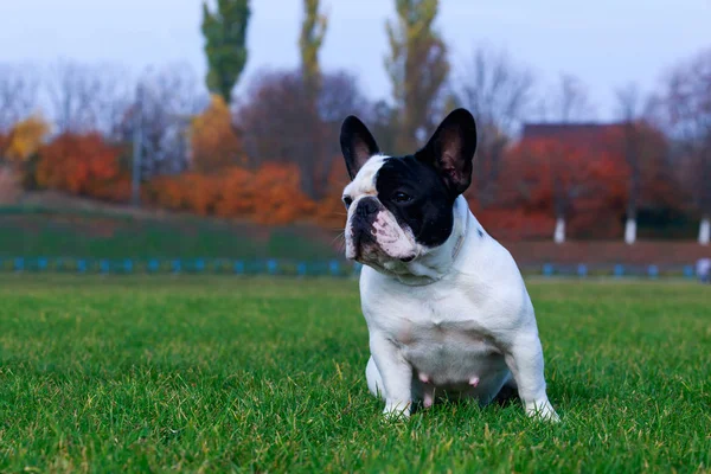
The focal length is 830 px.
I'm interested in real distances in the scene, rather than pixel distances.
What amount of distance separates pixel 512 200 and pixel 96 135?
2814 cm

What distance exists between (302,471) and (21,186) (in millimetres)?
57154

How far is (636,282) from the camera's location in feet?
121

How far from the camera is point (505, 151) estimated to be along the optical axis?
56031 millimetres

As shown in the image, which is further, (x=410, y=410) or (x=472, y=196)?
(x=472, y=196)

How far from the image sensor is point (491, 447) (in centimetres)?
299

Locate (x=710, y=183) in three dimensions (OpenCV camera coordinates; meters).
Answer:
(24.03, -3.65, 56.06)

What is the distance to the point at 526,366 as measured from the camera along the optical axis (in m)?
3.96

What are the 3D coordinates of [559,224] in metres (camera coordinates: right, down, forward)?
(13.67, -0.83, 55.38)

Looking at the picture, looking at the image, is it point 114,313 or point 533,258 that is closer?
point 114,313

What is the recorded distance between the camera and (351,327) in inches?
349

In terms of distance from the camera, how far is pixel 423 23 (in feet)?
165

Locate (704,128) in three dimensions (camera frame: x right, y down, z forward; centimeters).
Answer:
(2523, -784, 5988)

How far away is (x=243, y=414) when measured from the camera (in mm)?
3611

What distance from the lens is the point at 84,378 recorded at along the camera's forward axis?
16.3ft

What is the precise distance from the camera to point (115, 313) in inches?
388

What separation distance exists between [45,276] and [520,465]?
1369 inches

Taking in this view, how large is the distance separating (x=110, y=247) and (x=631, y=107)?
3706 centimetres

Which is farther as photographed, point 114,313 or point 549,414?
point 114,313

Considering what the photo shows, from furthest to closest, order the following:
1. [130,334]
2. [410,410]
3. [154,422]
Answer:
[130,334]
[410,410]
[154,422]

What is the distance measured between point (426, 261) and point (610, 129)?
59.4 m

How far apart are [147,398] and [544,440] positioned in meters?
1.89

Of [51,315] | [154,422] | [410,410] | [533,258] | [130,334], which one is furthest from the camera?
[533,258]
